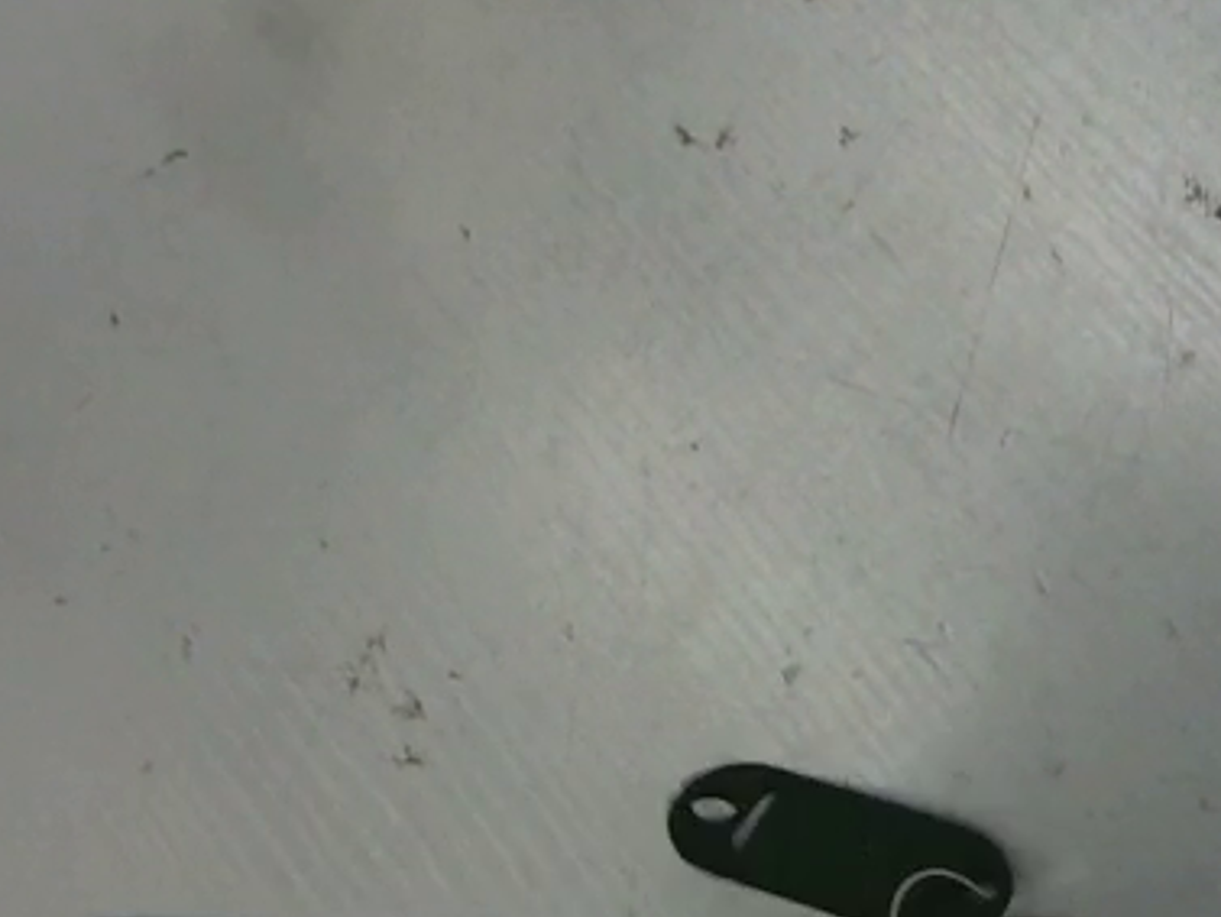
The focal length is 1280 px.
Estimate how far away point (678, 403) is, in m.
0.191
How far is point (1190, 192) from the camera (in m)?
0.173
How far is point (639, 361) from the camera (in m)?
0.193
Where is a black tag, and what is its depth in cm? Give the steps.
Pixel: (833, 850)
Opposite edges: (678, 797), (1006, 906)
Span in the image = sqrt((1006 - 678)^2 + (906 - 797)^2) = 346 px
Physical span ≈ 4.9 cm
Distance = focal length * physical span / span in the image = 1280 * 4.9 / 346 = 18.1 cm
